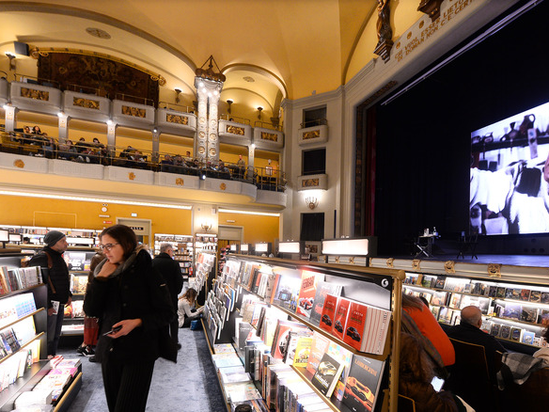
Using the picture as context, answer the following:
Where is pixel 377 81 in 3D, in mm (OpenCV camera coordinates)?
(3363, -4032, 10350)

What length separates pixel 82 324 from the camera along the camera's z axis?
540 centimetres

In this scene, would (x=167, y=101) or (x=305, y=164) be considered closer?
(x=305, y=164)

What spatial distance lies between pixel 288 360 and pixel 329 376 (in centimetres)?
62

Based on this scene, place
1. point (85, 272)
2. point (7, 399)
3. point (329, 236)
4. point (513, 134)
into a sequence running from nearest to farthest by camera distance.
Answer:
point (7, 399), point (85, 272), point (513, 134), point (329, 236)

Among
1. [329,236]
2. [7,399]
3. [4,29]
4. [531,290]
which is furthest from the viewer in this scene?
[4,29]

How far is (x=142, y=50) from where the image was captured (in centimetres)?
1537

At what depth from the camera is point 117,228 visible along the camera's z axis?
2052mm

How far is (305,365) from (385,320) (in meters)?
0.99

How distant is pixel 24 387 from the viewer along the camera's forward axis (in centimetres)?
304

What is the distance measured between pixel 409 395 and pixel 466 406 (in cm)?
46

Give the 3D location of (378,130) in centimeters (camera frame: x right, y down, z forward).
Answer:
(393, -284, 1198)

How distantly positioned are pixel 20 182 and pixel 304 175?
1034cm

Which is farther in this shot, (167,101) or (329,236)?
(167,101)

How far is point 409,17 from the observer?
8745 mm

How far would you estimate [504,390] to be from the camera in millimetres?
2089

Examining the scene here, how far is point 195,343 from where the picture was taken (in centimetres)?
544

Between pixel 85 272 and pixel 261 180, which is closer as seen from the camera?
pixel 85 272

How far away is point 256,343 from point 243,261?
1.16m

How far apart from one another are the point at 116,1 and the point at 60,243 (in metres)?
12.9

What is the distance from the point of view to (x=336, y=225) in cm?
1252

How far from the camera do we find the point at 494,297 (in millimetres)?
4969

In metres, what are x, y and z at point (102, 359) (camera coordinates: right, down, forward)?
(-0.97, 0.88, 1.98)
